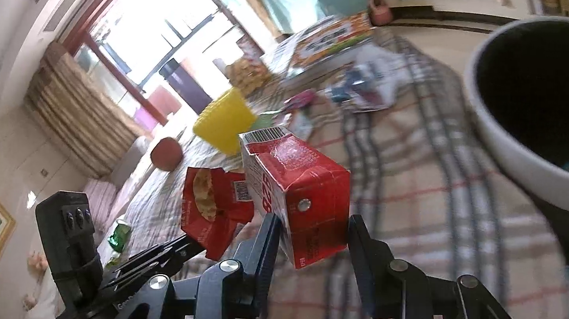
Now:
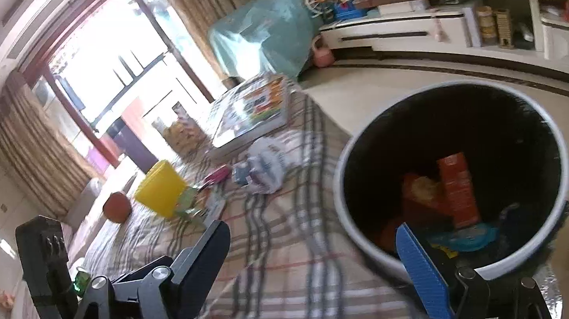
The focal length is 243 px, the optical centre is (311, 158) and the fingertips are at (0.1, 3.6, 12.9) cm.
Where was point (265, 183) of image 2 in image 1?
[378, 94]
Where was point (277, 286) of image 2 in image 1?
[401, 222]
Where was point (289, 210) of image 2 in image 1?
[414, 124]
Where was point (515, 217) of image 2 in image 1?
out of view
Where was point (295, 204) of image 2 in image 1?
[423, 116]
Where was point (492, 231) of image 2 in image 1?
out of view
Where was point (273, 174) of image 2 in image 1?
[386, 86]
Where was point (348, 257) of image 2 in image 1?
[498, 176]
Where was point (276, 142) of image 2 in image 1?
[385, 53]
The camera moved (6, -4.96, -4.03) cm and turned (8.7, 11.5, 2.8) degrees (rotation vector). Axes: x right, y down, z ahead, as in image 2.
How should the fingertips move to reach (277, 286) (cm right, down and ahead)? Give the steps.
Match in image 1: (401, 222)
Lens distortion: too large to triangulate
Depth ≈ 18.6 cm
Right of the camera ≈ -2.9 cm
Down from the camera ≈ 11.0 cm
From the fingertips = (right, down, depth) - fingertips = (-2.9, 11.0, 18.6) - (0.1, 3.6, 12.9) = (-3.0, 7.4, 5.7) cm
Between the fingers? no
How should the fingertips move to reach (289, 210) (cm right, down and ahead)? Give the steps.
Match in image 1: (414, 124)
Lens distortion: too large to triangulate
Depth ≈ 22.0 cm
Right of the camera ≈ -2.0 cm
Down from the camera ≈ 4.9 cm
From the fingertips = (right, down, depth) - fingertips = (-2.0, 4.9, 22.0) - (0.1, 3.6, 12.9) = (-2.1, 1.3, 9.1) cm
Between the fingers? no
